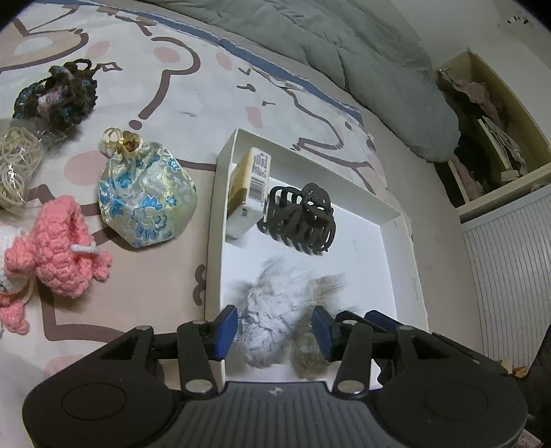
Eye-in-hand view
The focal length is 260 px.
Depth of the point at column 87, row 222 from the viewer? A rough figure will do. I'd estimate 16 centimeters.
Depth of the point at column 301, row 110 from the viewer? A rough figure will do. I'd estimate 41 centimeters.
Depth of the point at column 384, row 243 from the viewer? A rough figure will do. I'd estimate 42 centimeters.
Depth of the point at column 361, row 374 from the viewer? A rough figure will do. I'd estimate 7 centimeters.
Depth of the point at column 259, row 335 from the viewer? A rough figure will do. I'd estimate 14 centimeters.
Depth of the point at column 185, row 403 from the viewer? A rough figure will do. I'd estimate 5 centimeters.
